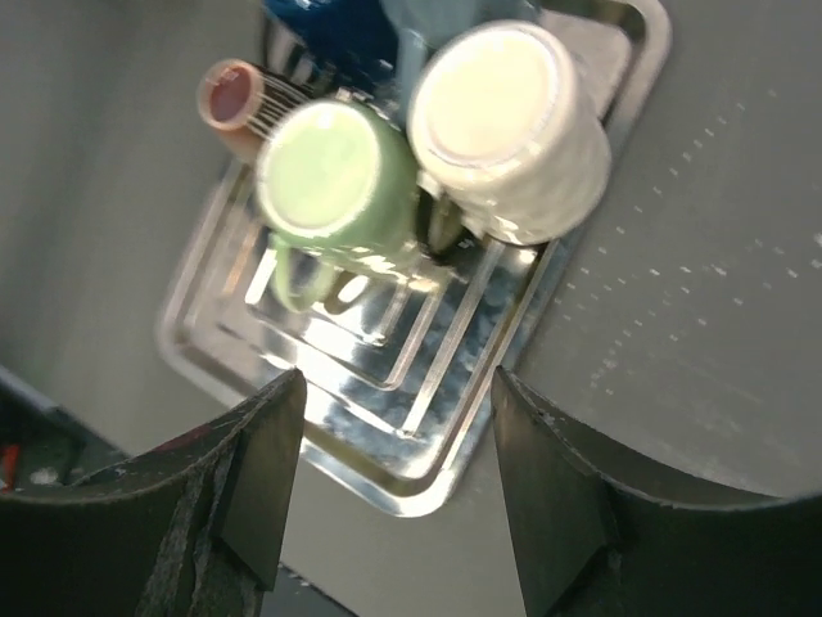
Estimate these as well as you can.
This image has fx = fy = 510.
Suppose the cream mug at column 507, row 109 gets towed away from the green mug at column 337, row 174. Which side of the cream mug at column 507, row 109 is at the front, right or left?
right
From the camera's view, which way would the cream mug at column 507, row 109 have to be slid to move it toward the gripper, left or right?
left
